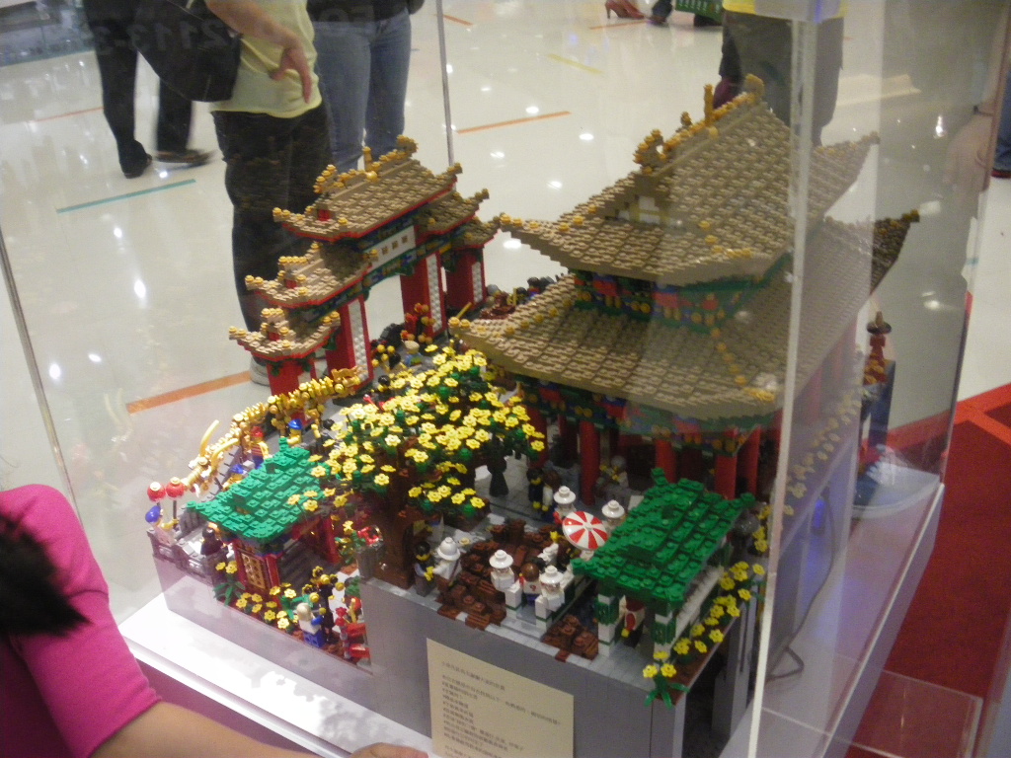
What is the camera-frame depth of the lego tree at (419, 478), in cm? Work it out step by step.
Opposite edges: (382, 576), (541, 433)
Physical size across the view ≈ 15.8 cm
Size in pixels = √((541 − 382)² + (576 − 433)²) = 214 px
Focal length ≈ 1050 px
Distance from the camera = focal length × physical size ÷ size in pixels = 1050 × 15.8 ÷ 214 = 77.5 cm
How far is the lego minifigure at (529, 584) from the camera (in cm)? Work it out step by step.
Opposite edges: (529, 560), (529, 602)
Physical size across the view ≈ 3.0 cm
Size in pixels = 602 − 560 = 42 px
Distance from the camera = focal length × physical size ÷ size in pixels = 1050 × 3.0 ÷ 42 = 75.0 cm
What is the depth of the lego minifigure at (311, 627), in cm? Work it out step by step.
Opposite edges: (301, 601), (320, 648)
Physical size across the view ≈ 4.2 cm
Size in pixels = √((320 − 301)² + (648 − 601)²) = 51 px
Distance from the camera = focal length × physical size ÷ size in pixels = 1050 × 4.2 ÷ 51 = 86.5 cm
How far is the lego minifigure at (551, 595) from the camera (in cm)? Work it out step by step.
Opposite edges: (553, 565), (543, 619)
Physical size across the view ≈ 3.7 cm
Size in pixels = √((553 − 543)² + (619 − 565)²) = 55 px
Distance from the camera = focal length × physical size ÷ size in pixels = 1050 × 3.7 ÷ 55 = 70.6 cm
